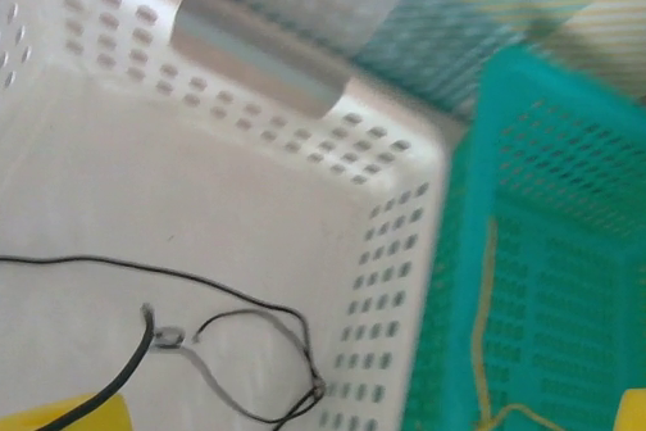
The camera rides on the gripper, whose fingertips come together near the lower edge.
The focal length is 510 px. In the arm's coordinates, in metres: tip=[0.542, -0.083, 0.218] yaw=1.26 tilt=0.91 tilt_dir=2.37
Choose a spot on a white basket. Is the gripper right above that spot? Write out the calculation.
White basket: pixel (149, 123)
Where the gripper would land: (185, 407)
Offset right in the image ≈ -0.035 m
Offset up in the image ≈ 0.143 m
Image right, in the arm's axes = (cos(yaw), sin(yaw)) = (cos(1.26), sin(1.26)) = (0.306, 0.952)
Image up, in the arm's axes = (-sin(yaw), cos(yaw)) = (-0.952, 0.306)
Move = offset right * image right + offset up * image up = -0.035 * (0.306, 0.952) + 0.143 * (-0.952, 0.306) = (-0.147, 0.010) m
New position = tip + move = (0.542, -0.083) + (-0.147, 0.010) = (0.395, -0.073) m
Distance to move = sqrt((-0.147)^2 + 0.010^2) = 0.147 m
Lined up (within 0.02 m)? 0.147 >= 0.02, so no
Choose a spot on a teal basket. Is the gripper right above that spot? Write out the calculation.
Teal basket: pixel (638, 254)
Where the gripper would land: (185, 407)
Offset right in the image ≈ 0.335 m
Offset up in the image ≈ 0.111 m
Image right, in the arm's axes = (cos(yaw), sin(yaw)) = (cos(1.26), sin(1.26)) = (0.306, 0.952)
Image up, in the arm's axes = (-sin(yaw), cos(yaw)) = (-0.952, 0.306)
Move = offset right * image right + offset up * image up = 0.335 * (0.306, 0.952) + 0.111 * (-0.952, 0.306) = (-0.003, 0.353) m
New position = tip + move = (0.542, -0.083) + (-0.003, 0.353) = (0.539, 0.270) m
Distance to move = sqrt((-0.003)^2 + 0.353^2) = 0.353 m
Lined up (within 0.02 m)? 0.353 >= 0.02, so no
